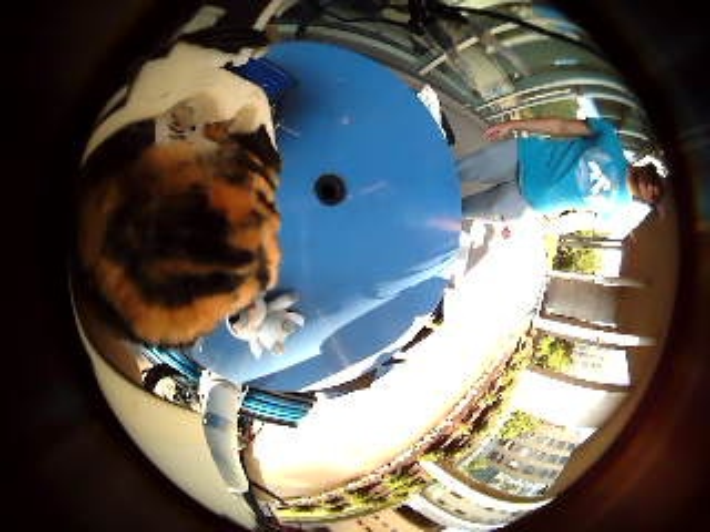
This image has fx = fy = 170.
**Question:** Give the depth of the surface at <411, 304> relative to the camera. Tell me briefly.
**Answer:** The surface at <411, 304> lies at roughly 0.508 metres from the camera.

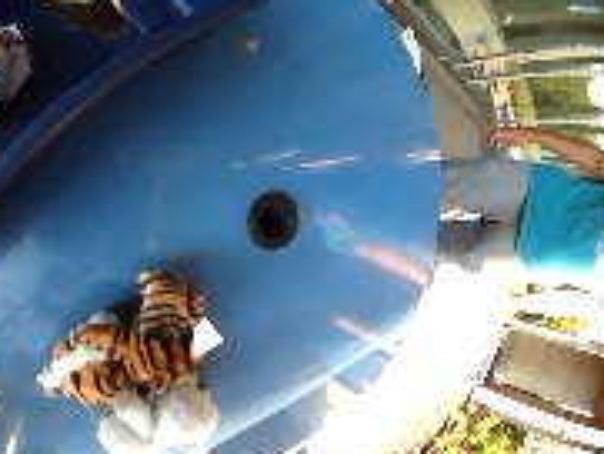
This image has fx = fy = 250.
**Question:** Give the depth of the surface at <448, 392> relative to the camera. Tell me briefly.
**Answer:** The surface at <448, 392> lies at roughly 3.731 metres from the camera.

